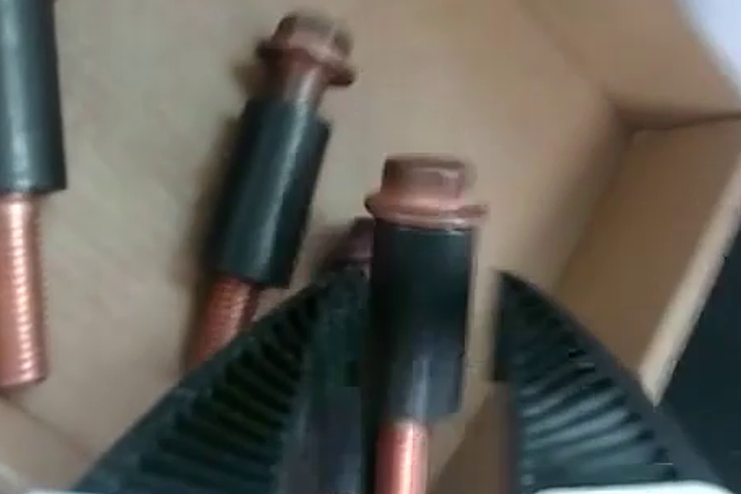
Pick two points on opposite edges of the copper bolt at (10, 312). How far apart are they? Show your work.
Real size: about 3.4 cm
Endpoints: (3, 196), (16, 389)
Size in pixels = sqrt((16 - 3)^2 + (389 - 196)^2) = 193 px
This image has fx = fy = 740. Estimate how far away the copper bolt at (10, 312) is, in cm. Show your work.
Distance = focal length * real size / size in pixels = 740 * 3.4 / 193 = 13.0 cm
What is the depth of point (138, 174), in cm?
15.4
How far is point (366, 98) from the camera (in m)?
0.184
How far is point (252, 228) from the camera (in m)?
0.149
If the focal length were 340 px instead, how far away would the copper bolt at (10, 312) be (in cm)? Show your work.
Distance = focal length * real size / size in pixels = 340 * 3.4 / 193 = 6.0 cm
